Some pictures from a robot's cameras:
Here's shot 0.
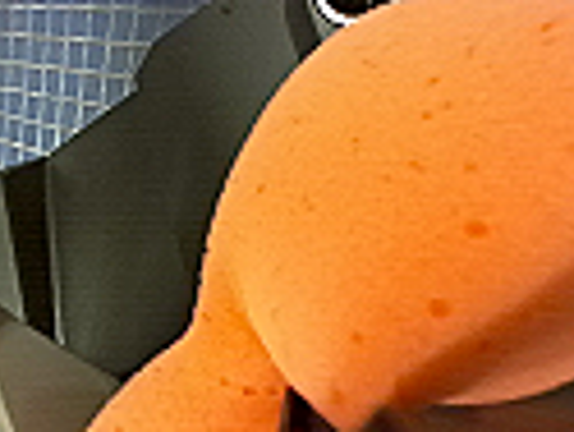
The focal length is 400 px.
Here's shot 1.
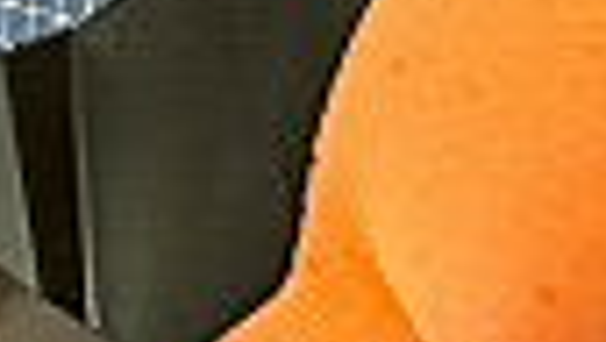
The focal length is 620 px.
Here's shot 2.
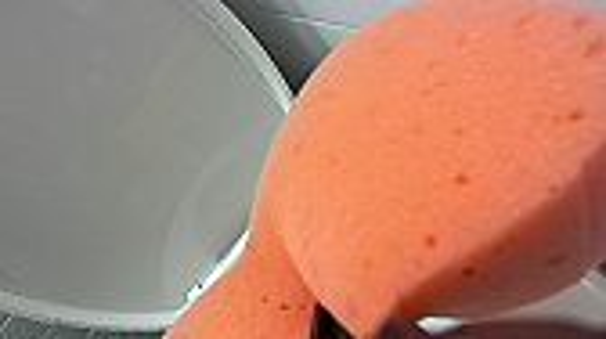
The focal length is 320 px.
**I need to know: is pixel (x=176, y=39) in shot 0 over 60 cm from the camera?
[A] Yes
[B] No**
[B] No

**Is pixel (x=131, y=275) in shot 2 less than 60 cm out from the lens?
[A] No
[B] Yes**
[B] Yes

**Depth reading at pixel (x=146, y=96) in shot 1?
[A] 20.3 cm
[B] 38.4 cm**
[B] 38.4 cm

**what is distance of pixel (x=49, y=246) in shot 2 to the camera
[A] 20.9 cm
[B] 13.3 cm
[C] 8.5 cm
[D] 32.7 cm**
[D] 32.7 cm

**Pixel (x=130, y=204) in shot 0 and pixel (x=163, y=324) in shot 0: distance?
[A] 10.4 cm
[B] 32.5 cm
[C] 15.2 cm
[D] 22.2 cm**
[A] 10.4 cm

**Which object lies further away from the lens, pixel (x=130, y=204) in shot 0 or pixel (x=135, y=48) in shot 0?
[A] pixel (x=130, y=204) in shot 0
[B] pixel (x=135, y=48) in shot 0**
[B] pixel (x=135, y=48) in shot 0

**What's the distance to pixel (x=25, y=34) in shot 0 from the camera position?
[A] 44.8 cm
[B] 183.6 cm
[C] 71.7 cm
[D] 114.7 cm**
[C] 71.7 cm

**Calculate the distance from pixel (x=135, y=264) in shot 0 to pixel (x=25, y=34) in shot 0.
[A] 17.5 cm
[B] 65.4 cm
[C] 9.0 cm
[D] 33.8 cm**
[B] 65.4 cm

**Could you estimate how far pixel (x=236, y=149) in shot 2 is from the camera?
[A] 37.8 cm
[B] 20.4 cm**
[A] 37.8 cm

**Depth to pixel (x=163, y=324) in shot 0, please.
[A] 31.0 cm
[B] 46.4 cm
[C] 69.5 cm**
[A] 31.0 cm

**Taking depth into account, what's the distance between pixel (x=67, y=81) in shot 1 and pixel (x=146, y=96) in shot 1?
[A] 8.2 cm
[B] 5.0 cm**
[A] 8.2 cm

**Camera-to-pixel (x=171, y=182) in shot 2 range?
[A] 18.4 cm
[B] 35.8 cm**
[B] 35.8 cm

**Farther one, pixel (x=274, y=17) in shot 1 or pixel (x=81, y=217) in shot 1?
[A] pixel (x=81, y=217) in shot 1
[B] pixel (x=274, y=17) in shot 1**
[A] pixel (x=81, y=217) in shot 1

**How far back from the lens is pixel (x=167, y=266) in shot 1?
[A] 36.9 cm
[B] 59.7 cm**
[A] 36.9 cm

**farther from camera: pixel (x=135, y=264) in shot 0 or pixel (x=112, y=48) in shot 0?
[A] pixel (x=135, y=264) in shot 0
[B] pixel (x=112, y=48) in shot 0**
[B] pixel (x=112, y=48) in shot 0

